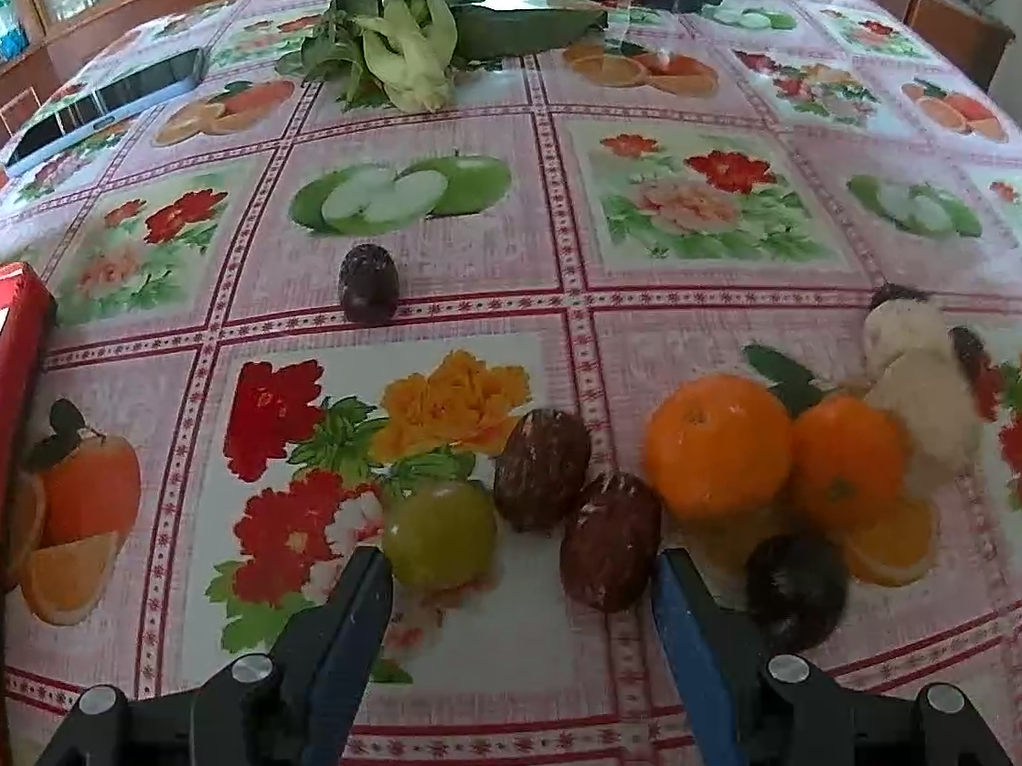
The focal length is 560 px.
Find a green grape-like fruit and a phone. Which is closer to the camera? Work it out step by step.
Green grape-like fruit: pixel (438, 533), depth ≈ 11.6 cm
Phone: pixel (109, 100), depth ≈ 27.4 cm
Depths: 11.6 < 27.4
Closer to the camera: green grape-like fruit
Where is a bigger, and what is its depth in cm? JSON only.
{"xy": [716, 446], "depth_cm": 11.5}
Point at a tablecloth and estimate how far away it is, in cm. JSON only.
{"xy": [713, 250], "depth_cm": 18.5}
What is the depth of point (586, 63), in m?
0.267
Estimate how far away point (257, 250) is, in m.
0.188
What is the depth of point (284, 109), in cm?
25.0
